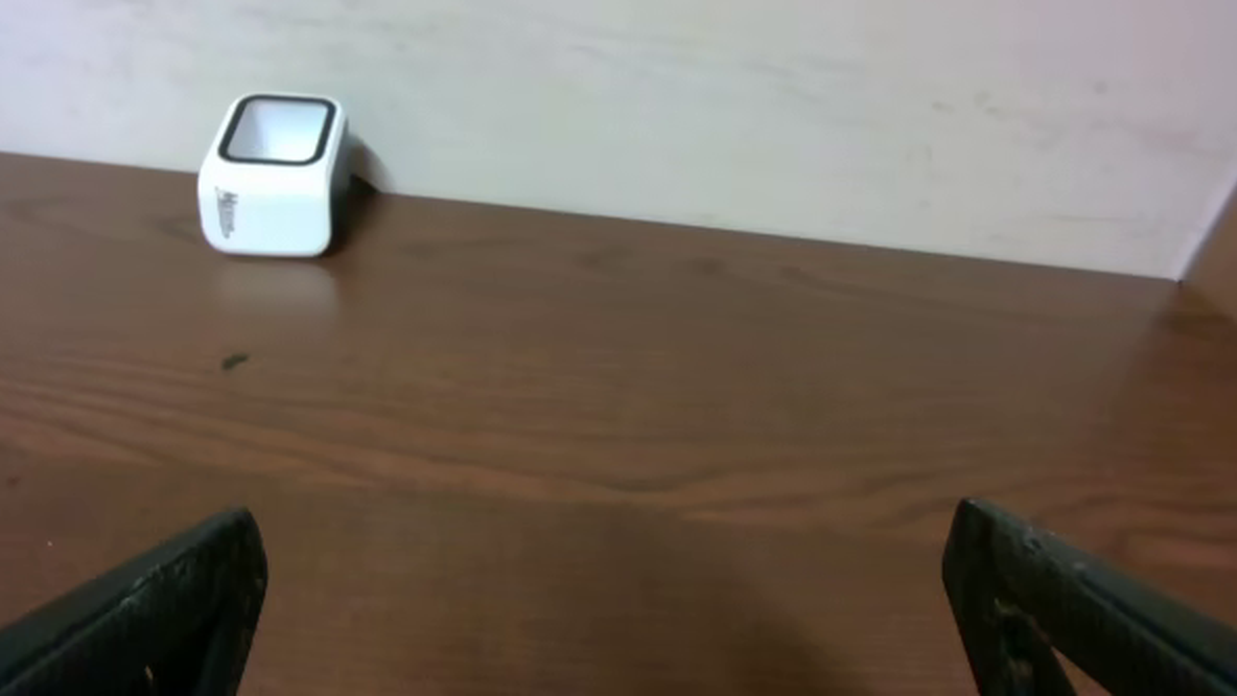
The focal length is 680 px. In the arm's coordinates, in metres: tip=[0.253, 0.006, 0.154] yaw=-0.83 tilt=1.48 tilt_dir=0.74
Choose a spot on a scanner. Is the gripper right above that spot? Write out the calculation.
Scanner: pixel (274, 174)
Where the gripper would land: below the picture
Error right in the picture: about -0.213 m
Error up in the picture: about 0.382 m
Picture right, in the arm's axes = (cos(yaw), sin(yaw)) = (cos(-0.83), sin(-0.83)) = (0.675, -0.738)
Picture up, in the arm's axes = (-sin(yaw), cos(yaw)) = (0.738, 0.675)
Move = error right * picture right + error up * picture up = -0.213 * (0.675, -0.738) + 0.382 * (0.738, 0.675) = (0.138, 0.415) m
Goal = tip + move = (0.253, 0.006) + (0.138, 0.415) = (0.391, 0.421) m
Length of the move = sqrt(0.138^2 + 0.415^2) = 0.437 m
Lined up (within 0.02 m)? 0.437 >= 0.02, so no
